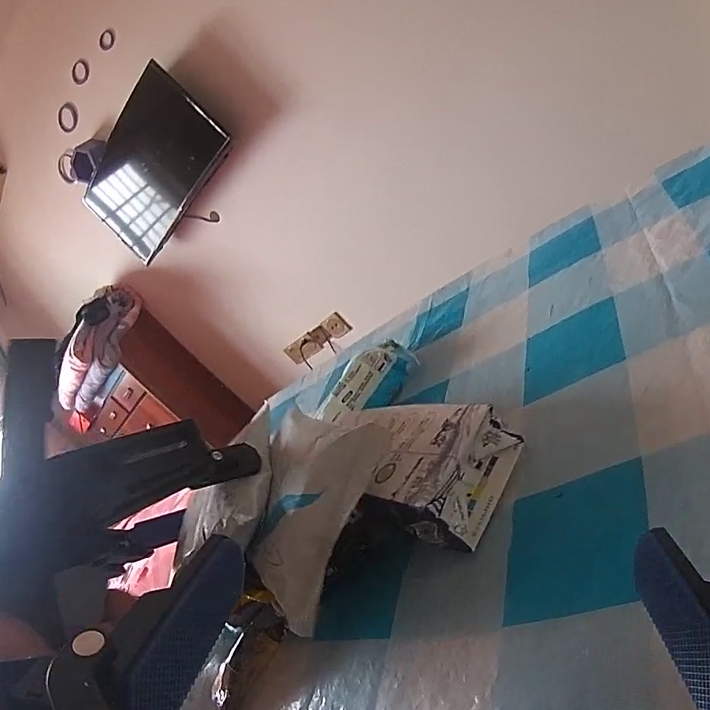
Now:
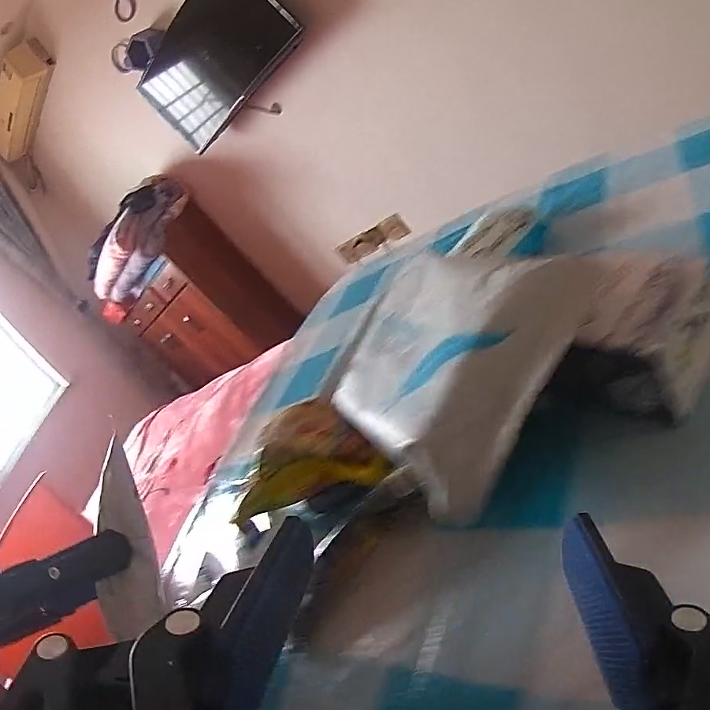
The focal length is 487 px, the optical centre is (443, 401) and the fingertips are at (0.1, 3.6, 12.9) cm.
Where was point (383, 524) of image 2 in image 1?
[275, 637]
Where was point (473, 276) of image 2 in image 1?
[308, 439]
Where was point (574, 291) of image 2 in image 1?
[368, 455]
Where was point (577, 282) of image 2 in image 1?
[372, 445]
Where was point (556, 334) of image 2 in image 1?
[352, 494]
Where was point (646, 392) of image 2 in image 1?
[434, 531]
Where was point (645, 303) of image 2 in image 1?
[432, 455]
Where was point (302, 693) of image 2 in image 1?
out of view
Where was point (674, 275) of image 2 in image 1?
[458, 426]
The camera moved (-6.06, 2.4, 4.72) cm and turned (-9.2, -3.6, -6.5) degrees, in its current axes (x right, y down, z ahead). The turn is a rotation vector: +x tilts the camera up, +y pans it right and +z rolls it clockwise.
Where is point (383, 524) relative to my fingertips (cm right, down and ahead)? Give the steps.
Same point in image 1: (275, 637)
Lens distortion: too large to triangulate
Depth by eye ≈ 21.3 cm
Right of the camera = (x − centre x) × depth ÷ focal length = (383 − 443) × 21.3 ÷ 487 = -2.6 cm
Down from the camera = (y − centre y) × depth ÷ focal length = (524 − 401) × 21.3 ÷ 487 = 5.4 cm
From the fingertips = (right, down, depth) − fingertips = (-2.6, 5.4, 21.3) − (0.1, 3.6, 12.9) = (-2.7, 1.8, 8.4) cm
Would closing now pinch that exact spot? no
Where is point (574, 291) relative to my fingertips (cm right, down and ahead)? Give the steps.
Same point in image 1: (368, 455)
Lens distortion: small
Without the rotation = (368, 455) rotated by (9.2, 3.6, 6.5) degrees = (398, 370)
Disparity in x = 398 − 574 = -176 px
Pixels from centre = 398 − 443 = -45 px
Depth = (focal length × move right − pixels from centre × move ahead) ÷ disparity = (487 × (-6.06) − (-45) × 4.72) ÷ (-176) = (-2951.22 − (-212.4)) ÷ (-176) = -2738.82 ÷ (-176) = 15.6 cm
Right of the camera ≈ 4.4 cm
Down from the camera ≈ -3.7 cm
From the fingertips = (right, down, depth) − fingertips = (4.4, -3.7, 15.6) − (0.1, 3.6, 12.9) = (4.3, -7.3, 2.7) cm
Would closing now pinch that exact spot? no
